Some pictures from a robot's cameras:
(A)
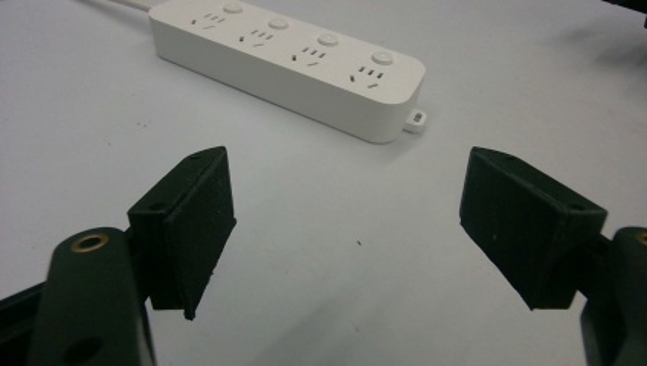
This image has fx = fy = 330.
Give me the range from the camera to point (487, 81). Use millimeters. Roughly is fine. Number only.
288
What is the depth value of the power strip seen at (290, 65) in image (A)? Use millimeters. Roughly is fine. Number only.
212
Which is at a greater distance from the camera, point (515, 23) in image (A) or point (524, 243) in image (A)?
point (515, 23) in image (A)
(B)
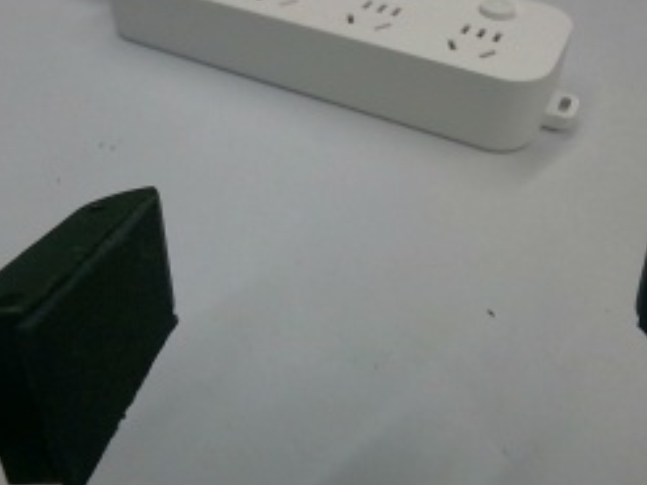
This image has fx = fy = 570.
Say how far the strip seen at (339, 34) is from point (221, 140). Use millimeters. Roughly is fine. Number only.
60
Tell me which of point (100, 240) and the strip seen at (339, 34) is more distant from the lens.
strip seen at (339, 34)
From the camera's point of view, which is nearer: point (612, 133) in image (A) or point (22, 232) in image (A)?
point (22, 232) in image (A)
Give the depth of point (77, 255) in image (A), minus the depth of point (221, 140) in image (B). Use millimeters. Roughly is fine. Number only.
-159
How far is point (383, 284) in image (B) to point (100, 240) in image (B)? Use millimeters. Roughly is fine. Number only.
105
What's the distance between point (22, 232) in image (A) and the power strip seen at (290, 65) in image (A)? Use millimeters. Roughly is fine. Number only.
165
